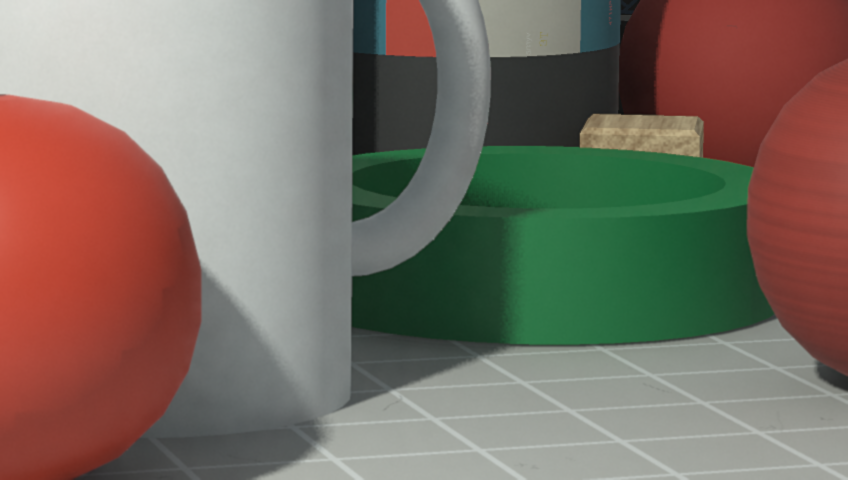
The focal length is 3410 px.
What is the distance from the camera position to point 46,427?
0.501 metres

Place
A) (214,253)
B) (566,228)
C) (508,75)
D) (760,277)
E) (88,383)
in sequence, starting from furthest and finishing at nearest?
1. (508,75)
2. (566,228)
3. (760,277)
4. (214,253)
5. (88,383)

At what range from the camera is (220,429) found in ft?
1.852

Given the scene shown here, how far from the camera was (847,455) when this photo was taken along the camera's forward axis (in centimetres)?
55.4

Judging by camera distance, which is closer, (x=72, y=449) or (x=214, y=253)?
(x=72, y=449)

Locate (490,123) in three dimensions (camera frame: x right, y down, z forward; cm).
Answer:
(1.5, -2.6, 76.3)

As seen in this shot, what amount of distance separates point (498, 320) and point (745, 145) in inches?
7.21

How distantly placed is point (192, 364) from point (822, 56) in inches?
11.29

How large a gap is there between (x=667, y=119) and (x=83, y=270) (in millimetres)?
289

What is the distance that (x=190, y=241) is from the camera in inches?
20.46

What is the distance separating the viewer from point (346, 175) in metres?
0.583

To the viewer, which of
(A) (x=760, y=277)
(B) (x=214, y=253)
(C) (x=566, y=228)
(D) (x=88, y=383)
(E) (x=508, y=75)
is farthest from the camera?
(E) (x=508, y=75)

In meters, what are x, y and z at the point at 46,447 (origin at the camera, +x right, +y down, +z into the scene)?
(-0.056, 0.031, 0.503)

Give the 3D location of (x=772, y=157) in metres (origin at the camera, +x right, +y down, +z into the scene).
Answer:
(0.060, -0.014, 0.592)

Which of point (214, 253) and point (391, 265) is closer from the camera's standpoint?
point (214, 253)

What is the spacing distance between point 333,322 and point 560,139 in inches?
7.86

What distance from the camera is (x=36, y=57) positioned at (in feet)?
1.820

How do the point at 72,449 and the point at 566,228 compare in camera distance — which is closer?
the point at 72,449

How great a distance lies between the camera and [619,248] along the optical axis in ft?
2.099

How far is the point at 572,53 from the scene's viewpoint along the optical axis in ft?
2.527

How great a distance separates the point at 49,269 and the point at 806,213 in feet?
0.483

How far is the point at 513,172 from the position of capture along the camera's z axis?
0.724 m

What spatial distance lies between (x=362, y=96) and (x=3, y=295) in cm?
28.3
